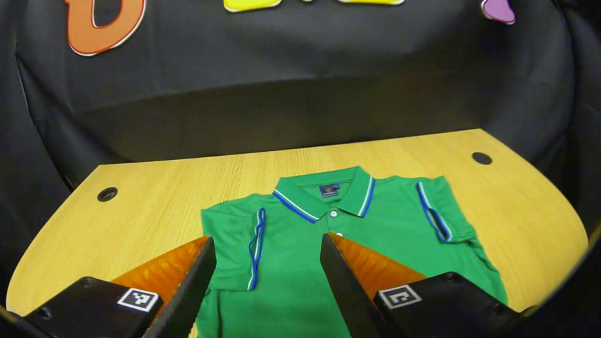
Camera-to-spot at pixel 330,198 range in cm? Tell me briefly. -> Its depth is about 41.8 centimeters.
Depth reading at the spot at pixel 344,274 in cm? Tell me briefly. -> The spot at pixel 344,274 sits about 10.4 centimeters away.
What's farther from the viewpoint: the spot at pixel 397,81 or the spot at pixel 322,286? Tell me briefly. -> The spot at pixel 397,81 is further away.
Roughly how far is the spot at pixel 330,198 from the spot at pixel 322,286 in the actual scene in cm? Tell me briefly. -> I'd say 20.0 centimeters.
